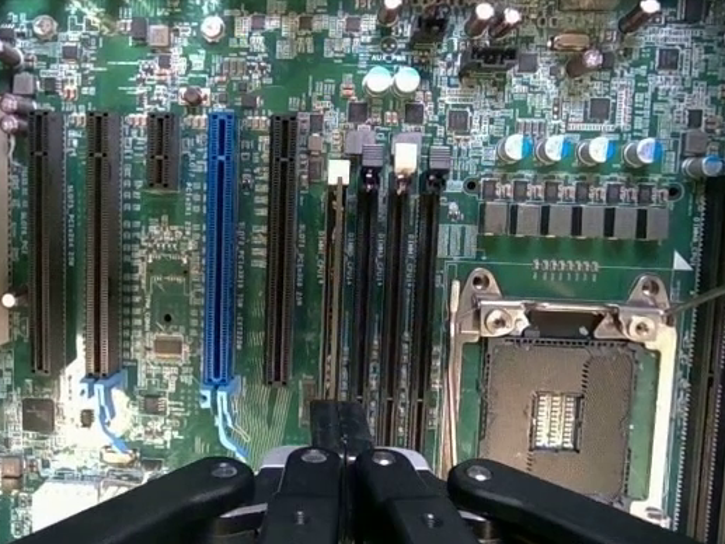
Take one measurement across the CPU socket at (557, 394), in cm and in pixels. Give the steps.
Actual size ≈ 7.7 cm
Edge pixels: (447, 389), (672, 401)
Size in the image = √((672 - 447)² + (401 - 389)²) = 225 px
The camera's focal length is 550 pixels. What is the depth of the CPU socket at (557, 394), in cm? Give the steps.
Depth = focal length × actual size / size in the image = 550 × 7.7 / 225 = 18.8 cm
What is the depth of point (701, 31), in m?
0.18
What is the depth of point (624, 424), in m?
0.19
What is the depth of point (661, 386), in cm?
18.5
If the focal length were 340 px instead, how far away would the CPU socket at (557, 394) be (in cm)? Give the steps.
Depth = focal length × actual size / size in the image = 340 × 7.7 / 225 = 11.6 cm
